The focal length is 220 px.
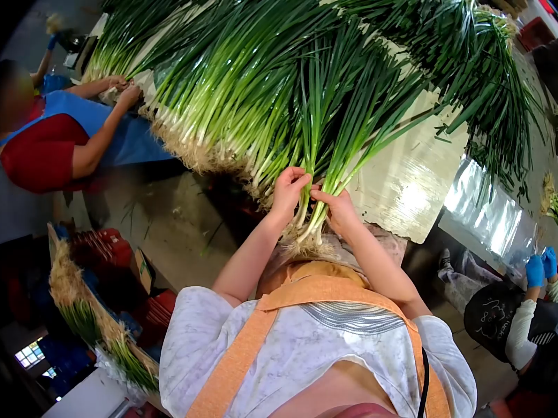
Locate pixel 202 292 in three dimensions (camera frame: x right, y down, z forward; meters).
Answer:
(-0.120, 0.130, 0.304)

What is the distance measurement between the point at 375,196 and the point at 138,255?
2085mm

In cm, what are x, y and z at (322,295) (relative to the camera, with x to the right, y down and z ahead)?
(5.4, 10.9, 25.3)

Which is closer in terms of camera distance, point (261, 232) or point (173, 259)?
point (261, 232)

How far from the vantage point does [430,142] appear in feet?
1.59

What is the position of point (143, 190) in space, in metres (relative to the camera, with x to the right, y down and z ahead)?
(-1.231, -0.163, 1.674)

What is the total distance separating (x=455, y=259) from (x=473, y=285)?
1.268ft

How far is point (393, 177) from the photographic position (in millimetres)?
524

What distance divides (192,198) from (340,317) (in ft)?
4.82

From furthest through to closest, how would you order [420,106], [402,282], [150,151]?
1. [150,151]
2. [420,106]
3. [402,282]

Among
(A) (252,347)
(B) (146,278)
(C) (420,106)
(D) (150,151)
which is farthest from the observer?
(B) (146,278)

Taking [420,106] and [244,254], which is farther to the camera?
[420,106]

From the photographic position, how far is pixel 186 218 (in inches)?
61.03

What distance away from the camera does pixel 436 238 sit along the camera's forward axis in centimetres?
115.5

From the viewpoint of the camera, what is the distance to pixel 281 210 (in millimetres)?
422

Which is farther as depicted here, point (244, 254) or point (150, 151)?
point (150, 151)

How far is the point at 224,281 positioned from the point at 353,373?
27.8cm

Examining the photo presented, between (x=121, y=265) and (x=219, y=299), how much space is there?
195.2 centimetres

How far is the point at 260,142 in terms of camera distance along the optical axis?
55.7cm

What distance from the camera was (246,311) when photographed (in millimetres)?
263

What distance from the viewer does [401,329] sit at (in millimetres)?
206

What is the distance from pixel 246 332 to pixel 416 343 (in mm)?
208

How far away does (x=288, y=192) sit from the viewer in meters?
0.42
